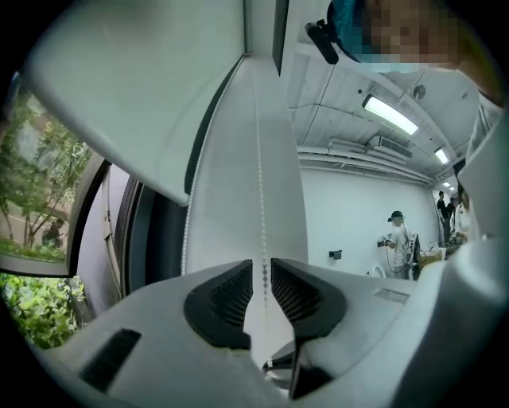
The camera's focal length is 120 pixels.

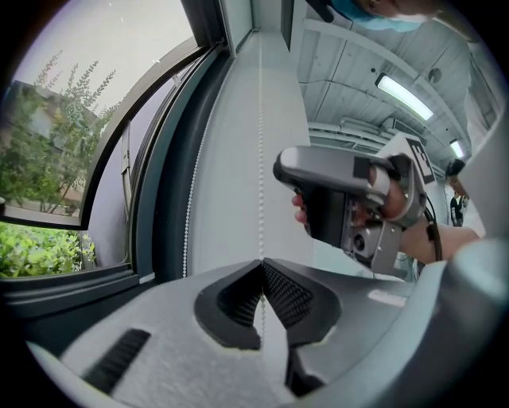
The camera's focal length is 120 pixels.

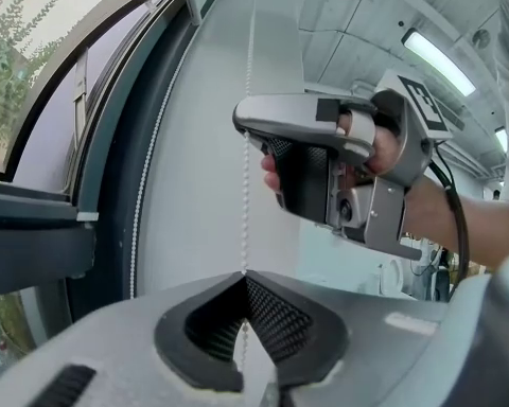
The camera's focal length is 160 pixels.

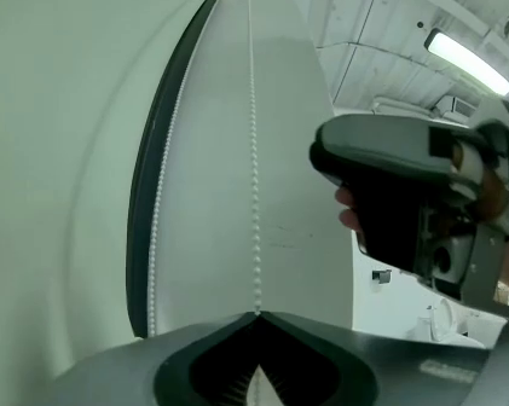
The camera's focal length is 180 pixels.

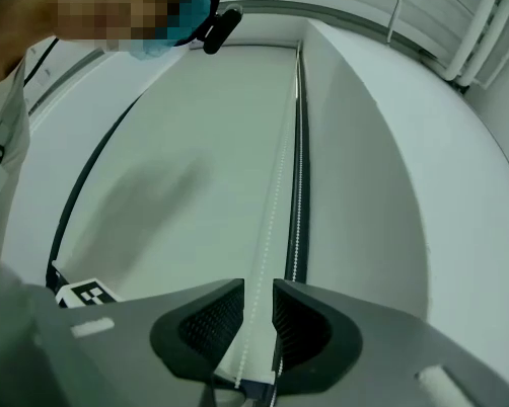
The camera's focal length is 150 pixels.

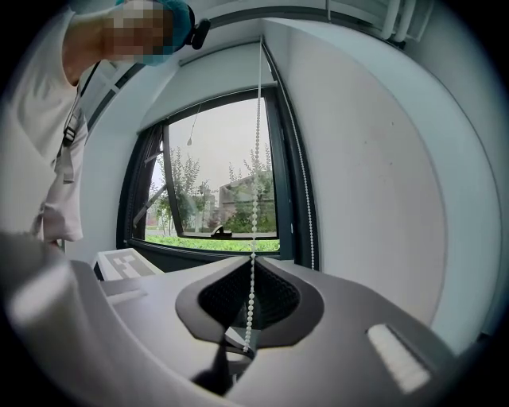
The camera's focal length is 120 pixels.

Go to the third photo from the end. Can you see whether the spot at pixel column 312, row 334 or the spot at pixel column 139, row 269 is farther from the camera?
the spot at pixel column 139, row 269
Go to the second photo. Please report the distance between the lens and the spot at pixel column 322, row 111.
1.416 m
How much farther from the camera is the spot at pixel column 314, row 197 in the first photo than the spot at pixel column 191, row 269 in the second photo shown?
1.639 m
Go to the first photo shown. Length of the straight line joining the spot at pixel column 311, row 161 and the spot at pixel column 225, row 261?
2.140 m
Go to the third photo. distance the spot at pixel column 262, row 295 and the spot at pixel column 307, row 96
0.130 m
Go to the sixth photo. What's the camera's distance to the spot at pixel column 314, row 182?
0.247 m
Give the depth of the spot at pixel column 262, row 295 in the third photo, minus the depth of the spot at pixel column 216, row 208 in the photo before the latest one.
-0.231 m
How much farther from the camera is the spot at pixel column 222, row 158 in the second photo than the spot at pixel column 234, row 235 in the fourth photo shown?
0.034 m
